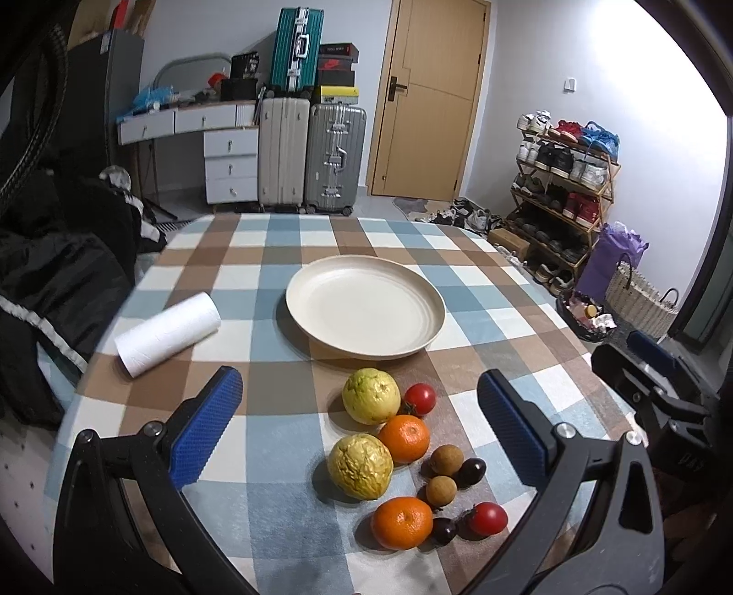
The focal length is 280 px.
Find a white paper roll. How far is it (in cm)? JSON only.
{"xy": [167, 333], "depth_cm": 25.3}
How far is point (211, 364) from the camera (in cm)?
28.2
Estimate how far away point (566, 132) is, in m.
1.217
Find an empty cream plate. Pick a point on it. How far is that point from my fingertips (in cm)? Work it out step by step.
Where the fingertips would meet: at (359, 360), depth ≈ 13.1 cm
Empty cream plate: at (365, 305), depth ≈ 40.7 cm
Ahead = object depth − fingertip depth = 40.7 − 13.1 = 27.6 cm
Right of the fingertips ≈ 0.9 cm
Down from the fingertips ≈ -0.8 cm
Total distance = √(ahead² + right² + down²) = √(27.6² + 0.9² + (-0.8)²) = 27.6 cm
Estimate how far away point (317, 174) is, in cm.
181.6
